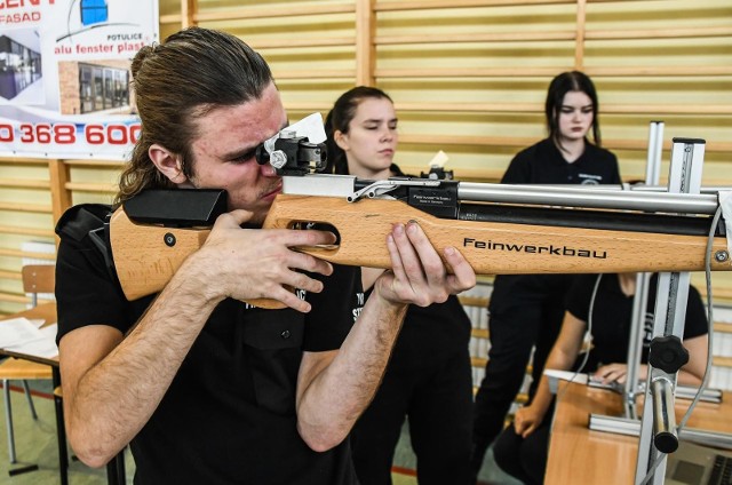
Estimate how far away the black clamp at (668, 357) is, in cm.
75.5
